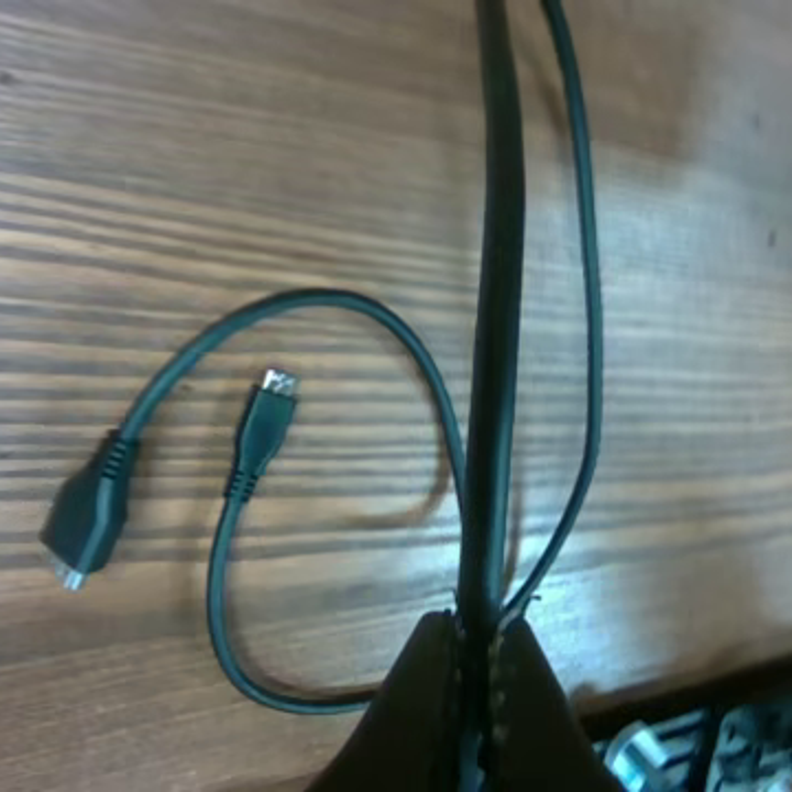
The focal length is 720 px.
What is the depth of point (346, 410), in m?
0.255
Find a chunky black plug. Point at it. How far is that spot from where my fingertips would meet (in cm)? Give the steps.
Where the fingertips would meet: pixel (471, 650), depth ≈ 9.5 cm
Chunky black plug: pixel (84, 526), depth ≈ 21.6 cm
Ahead = object depth - fingertip depth = 21.6 - 9.5 = 12.1 cm
Right of the fingertips ≈ -11.9 cm
Down from the fingertips ≈ 0.5 cm
Straight-line distance = sqrt(ahead^2 + right^2 + down^2) = sqrt(12.1^2 + (-11.9)^2 + 0.5^2) = 17.0 cm
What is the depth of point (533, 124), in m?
0.258
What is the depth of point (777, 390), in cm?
36.7
